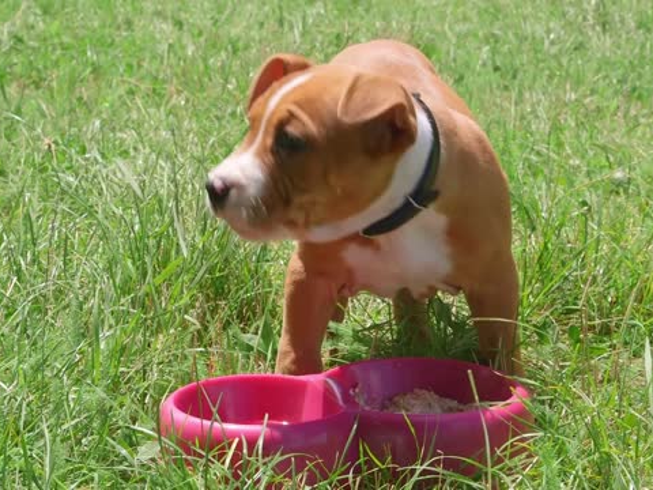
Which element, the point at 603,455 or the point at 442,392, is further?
the point at 442,392

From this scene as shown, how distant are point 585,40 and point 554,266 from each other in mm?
3380

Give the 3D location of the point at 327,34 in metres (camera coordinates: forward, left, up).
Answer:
(6.53, 0.00, 1.02)

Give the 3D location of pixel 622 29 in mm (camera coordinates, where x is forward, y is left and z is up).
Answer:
(6892, -1509, 1100)

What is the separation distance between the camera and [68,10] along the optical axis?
715 cm

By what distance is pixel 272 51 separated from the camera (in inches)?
239

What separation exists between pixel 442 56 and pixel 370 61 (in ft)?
9.93

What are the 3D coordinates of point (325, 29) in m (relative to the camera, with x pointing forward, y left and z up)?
(6.69, 0.00, 1.07)

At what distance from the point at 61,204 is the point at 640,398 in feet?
5.55

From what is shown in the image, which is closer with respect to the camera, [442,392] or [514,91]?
[442,392]

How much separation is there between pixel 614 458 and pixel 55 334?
125 centimetres

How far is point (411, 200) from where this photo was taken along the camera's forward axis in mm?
2855

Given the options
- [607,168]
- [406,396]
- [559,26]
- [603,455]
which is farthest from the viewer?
[559,26]

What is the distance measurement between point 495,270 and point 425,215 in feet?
0.76

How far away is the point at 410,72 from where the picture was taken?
3469mm

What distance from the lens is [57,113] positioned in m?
5.04

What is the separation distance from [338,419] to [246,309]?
0.90 metres

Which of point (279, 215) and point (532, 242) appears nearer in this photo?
point (279, 215)

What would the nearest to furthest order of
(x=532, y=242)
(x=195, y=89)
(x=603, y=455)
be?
(x=603, y=455)
(x=532, y=242)
(x=195, y=89)

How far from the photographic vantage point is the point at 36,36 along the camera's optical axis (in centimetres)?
655

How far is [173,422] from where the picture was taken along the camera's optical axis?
2.64m

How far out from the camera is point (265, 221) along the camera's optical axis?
8.82 feet

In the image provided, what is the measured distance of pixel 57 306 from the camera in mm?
3135
